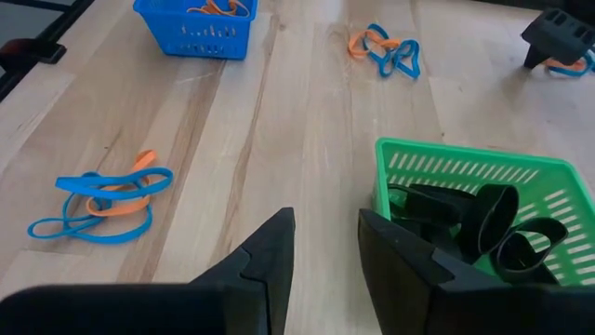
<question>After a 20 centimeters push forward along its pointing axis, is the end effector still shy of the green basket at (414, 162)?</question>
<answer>No</answer>
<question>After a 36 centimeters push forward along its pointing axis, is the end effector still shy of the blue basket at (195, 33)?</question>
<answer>No</answer>
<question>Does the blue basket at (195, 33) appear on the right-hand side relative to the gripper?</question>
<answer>No</answer>
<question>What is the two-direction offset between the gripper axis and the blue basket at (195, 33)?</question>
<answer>11.5 centimeters to the left and 7.7 centimeters up.</answer>
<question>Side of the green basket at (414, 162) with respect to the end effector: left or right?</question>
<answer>Right.</answer>
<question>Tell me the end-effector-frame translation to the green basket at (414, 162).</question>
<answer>7.7 centimeters to the right, 2.0 centimeters down and 12.2 centimeters forward.</answer>
